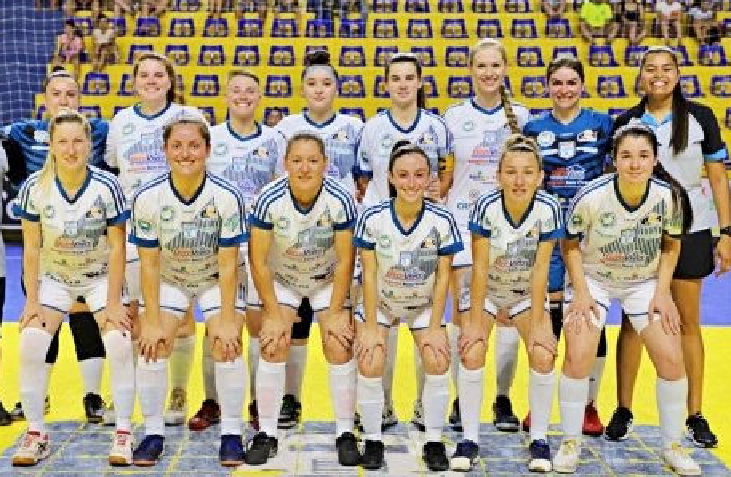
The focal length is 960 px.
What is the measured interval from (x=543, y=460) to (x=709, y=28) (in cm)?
1316

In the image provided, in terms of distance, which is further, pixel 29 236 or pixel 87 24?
pixel 87 24

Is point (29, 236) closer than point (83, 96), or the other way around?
point (29, 236)

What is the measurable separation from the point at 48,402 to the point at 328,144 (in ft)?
7.37

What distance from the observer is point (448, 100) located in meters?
14.7

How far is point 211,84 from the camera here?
48.1 ft

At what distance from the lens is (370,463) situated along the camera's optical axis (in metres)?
4.54

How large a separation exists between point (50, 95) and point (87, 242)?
0.93 metres

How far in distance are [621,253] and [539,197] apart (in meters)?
0.47

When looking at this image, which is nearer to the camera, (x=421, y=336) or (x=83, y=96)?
(x=421, y=336)

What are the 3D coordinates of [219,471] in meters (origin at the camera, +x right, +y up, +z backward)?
(-0.68, -1.08, -4.46)

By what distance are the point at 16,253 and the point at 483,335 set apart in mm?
8644

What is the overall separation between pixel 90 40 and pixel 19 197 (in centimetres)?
1153

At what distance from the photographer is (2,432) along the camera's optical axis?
503cm

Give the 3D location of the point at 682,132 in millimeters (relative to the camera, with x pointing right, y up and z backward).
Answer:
(1601, 539, -4914)

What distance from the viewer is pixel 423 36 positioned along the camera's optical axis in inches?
629

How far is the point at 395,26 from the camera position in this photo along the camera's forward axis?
1613 cm

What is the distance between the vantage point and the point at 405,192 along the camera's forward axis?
4504mm

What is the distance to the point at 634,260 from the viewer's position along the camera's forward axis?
183 inches

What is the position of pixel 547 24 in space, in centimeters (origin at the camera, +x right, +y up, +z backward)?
(304, 356, -1607)

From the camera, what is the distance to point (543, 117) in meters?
5.09
